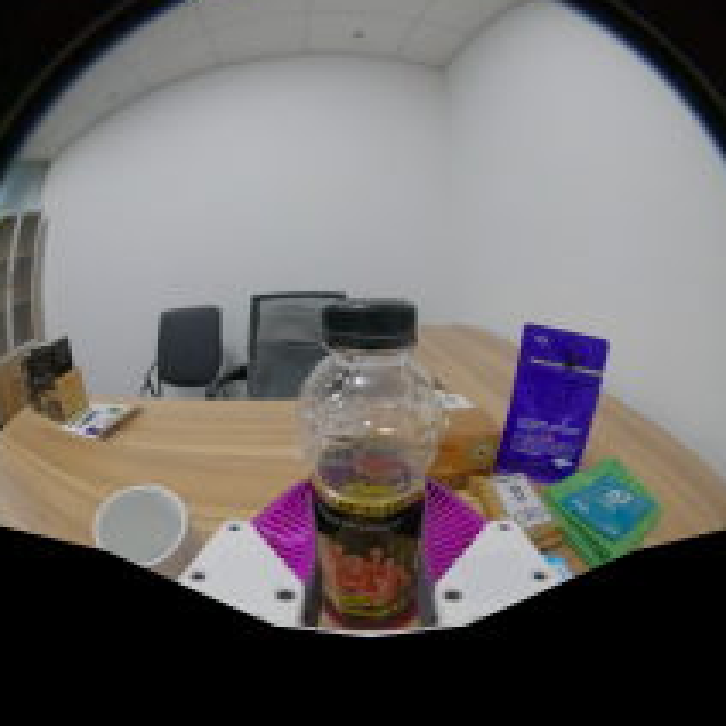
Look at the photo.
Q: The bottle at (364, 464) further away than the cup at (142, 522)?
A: No
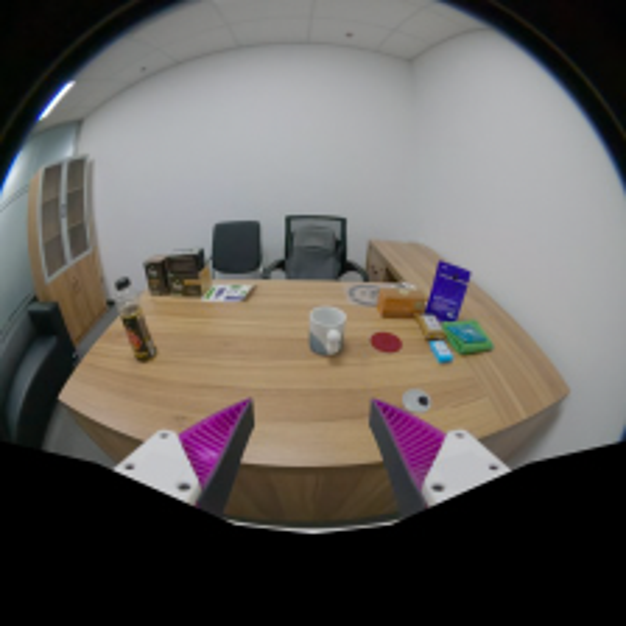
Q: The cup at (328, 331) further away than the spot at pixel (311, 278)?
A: No
